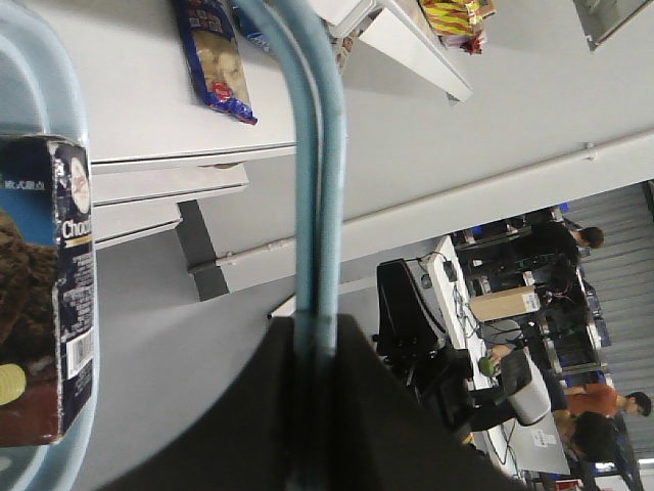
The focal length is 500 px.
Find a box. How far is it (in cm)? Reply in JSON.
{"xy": [46, 239], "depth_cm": 20.9}
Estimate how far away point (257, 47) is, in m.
0.902
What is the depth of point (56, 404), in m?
0.213
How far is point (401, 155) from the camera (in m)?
1.339
